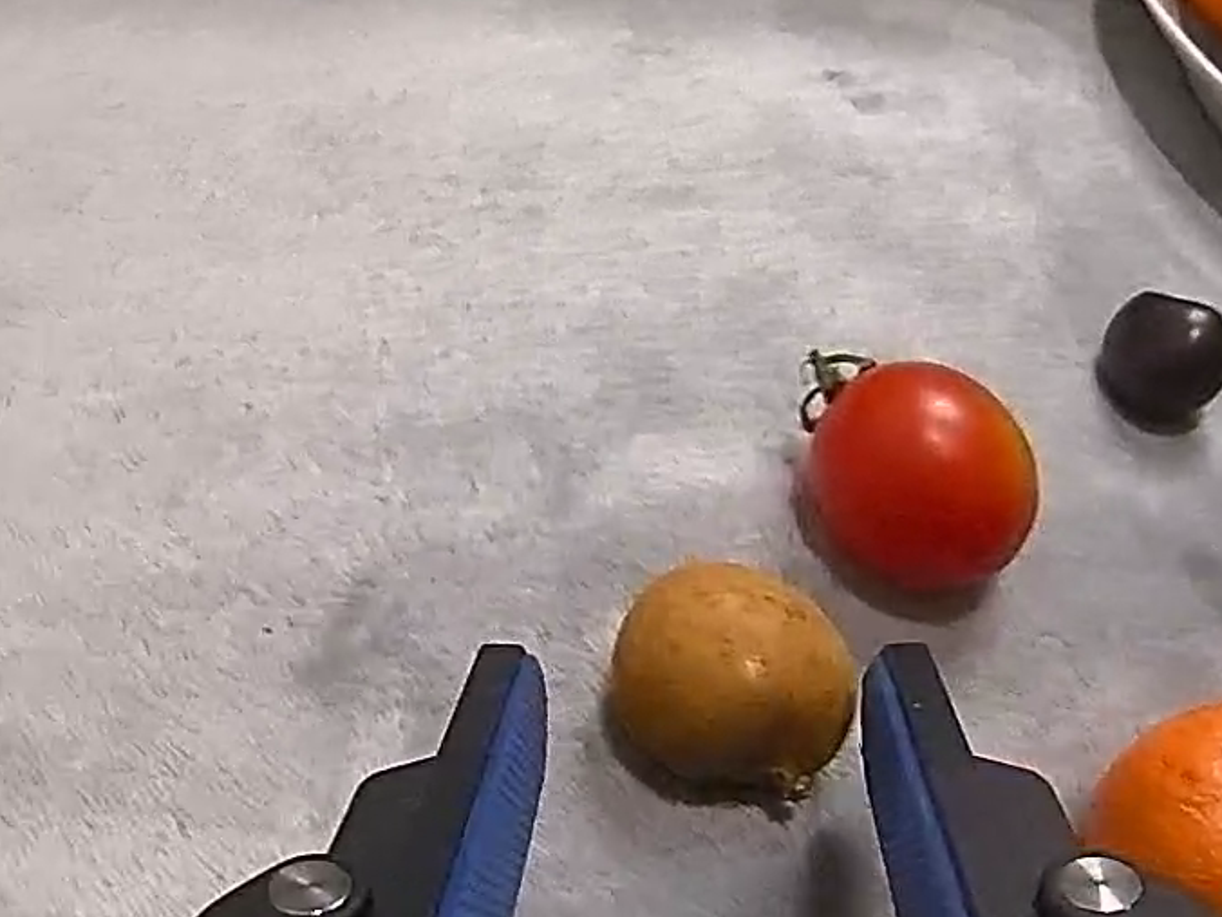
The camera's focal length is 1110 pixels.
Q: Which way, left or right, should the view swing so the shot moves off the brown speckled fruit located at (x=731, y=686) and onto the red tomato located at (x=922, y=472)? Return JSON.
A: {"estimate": "right"}
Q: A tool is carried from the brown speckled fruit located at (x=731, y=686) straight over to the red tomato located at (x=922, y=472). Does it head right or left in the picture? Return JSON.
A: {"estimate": "right"}
